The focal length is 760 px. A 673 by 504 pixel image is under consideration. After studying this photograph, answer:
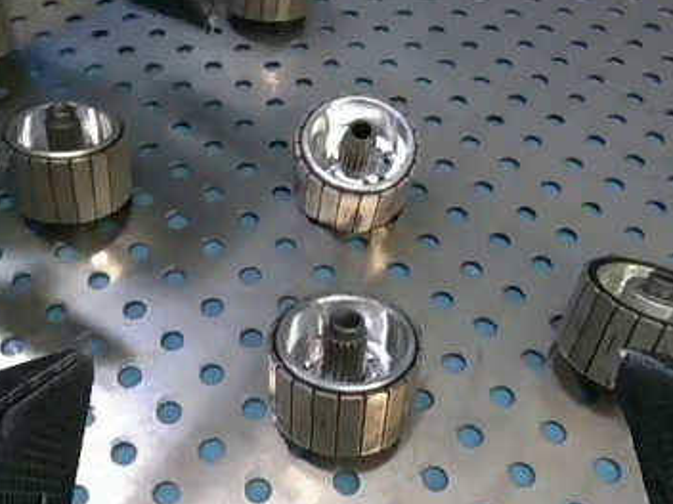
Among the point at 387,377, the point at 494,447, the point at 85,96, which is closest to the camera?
the point at 387,377

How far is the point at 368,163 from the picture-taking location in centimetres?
21.9

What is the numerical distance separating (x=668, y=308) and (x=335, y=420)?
0.087 meters

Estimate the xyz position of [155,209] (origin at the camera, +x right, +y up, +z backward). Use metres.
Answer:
(-0.056, 0.013, -0.229)

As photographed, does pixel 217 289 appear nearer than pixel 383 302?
No

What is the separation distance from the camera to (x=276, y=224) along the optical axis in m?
0.230

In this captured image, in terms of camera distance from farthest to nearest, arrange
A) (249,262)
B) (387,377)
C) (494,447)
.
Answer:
1. (249,262)
2. (494,447)
3. (387,377)

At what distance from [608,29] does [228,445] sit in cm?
23.0

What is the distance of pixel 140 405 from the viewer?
18.5 centimetres

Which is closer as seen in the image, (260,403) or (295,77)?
(260,403)

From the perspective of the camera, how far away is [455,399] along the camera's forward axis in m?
0.197

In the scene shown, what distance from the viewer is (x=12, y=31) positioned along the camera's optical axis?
255mm

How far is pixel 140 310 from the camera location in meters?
0.206

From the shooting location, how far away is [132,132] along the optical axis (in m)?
0.250

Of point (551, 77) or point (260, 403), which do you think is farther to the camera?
point (551, 77)

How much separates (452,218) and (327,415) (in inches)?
3.77

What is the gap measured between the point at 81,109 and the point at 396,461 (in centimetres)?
13.6

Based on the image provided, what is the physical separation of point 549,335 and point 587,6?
0.553 ft

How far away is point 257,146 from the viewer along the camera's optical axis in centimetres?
25.1

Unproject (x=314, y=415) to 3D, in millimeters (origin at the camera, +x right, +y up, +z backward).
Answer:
(-5, -37, -167)

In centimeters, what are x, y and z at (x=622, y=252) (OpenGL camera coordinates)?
(8.6, -0.1, -23.5)

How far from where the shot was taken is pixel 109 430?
7.08 inches

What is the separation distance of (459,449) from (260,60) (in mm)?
164
